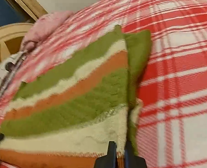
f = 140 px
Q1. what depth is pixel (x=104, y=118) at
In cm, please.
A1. 14.4 cm or so.

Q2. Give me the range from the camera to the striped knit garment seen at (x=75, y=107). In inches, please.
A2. Looks like 7.3 in.

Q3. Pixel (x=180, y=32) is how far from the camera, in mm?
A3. The depth is 209 mm.

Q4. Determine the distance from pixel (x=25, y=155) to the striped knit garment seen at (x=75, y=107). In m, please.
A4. I get 0.132 m.

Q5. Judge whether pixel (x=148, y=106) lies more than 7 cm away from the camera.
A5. yes

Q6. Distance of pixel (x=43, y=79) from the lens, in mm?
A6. Roughly 361 mm.

